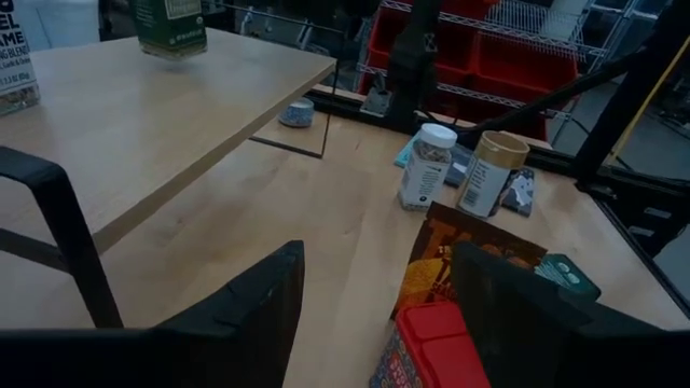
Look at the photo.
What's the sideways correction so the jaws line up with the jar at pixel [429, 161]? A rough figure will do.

right by 9 cm

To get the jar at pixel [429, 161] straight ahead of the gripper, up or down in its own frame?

down

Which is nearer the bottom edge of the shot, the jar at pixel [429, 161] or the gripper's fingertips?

the gripper's fingertips

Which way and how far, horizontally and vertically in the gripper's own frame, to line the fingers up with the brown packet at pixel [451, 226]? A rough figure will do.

right by 6 cm, then down by 5 cm

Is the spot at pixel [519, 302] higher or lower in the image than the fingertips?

lower

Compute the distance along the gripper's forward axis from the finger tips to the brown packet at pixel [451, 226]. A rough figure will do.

13 cm

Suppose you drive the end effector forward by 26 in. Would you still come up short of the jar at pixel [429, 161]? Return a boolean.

false

